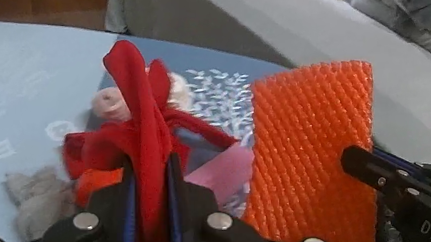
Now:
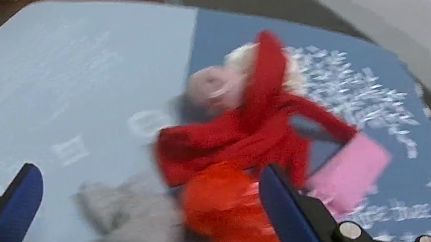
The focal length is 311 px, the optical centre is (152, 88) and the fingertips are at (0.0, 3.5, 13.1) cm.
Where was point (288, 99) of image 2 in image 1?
[171, 113]
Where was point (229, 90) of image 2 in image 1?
[122, 106]
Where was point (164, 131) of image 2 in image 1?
[68, 136]
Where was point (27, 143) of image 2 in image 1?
out of view
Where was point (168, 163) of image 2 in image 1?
[71, 161]
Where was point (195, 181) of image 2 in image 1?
[86, 174]
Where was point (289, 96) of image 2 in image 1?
[174, 111]
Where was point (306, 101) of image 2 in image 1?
[189, 116]
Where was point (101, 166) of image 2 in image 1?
[23, 162]
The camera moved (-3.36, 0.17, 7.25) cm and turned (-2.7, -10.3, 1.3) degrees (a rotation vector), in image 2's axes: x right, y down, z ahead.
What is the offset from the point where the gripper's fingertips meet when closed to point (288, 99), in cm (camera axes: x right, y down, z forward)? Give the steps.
Same point in image 1: (171, 113)
Lens distortion: too large to triangulate
Estimated depth ≈ 23.0 cm
Right of the camera ≈ 10.8 cm
Down from the camera ≈ 0.9 cm
From the fingertips = (right, down, depth) − fingertips = (10.8, 0.9, 23.0) − (0.0, 3.5, 13.1) = (10.8, -2.6, 9.9) cm
Is that point where the fingertips would close? no
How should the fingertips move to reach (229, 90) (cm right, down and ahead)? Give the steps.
Same point in image 1: (122, 106)
Lens distortion: small
Without the rotation = (122, 106) rotated by (2.7, 10.3, -1.3) degrees = (178, 91)
Shift in x = 178 − 229 = -51 px
Pixels from centre = 178 − 152 = 26 px
Depth = (focal length × move right − pixels from centre × move ahead) ÷ shift = (311 × (-3.36) − 26 × 7.25) ÷ (-51) = (-1044.96 − 188.5) ÷ (-51) = -1233.46 ÷ (-51) = 24.2 cm
Right of the camera = (x − centre x) × depth ÷ focal length = (229 − 152) × 24.2 ÷ 311 = 6.0 cm
Down from the camera = (y − centre y) × depth ÷ focal length = (90 − 88) × 24.2 ÷ 311 = 0.2 cm
From the fingertips = (right, down, depth) − fingertips = (6.0, 0.2, 24.2) − (0.0, 3.5, 13.1) = (6.0, -3.3, 11.1) cm
Is that point where the fingertips would close? no
